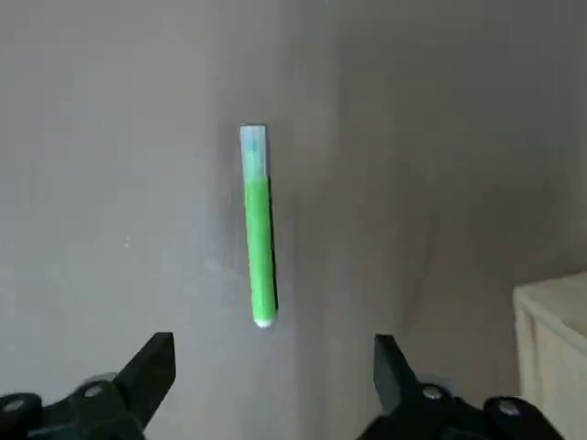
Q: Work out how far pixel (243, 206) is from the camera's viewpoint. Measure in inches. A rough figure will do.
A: 9
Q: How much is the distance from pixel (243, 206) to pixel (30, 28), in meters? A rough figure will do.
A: 0.17
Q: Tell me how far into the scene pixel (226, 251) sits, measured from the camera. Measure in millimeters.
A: 242
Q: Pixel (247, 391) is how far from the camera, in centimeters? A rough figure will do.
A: 27
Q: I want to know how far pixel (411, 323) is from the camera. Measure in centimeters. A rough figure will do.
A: 25
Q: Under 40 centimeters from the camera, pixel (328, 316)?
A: Yes
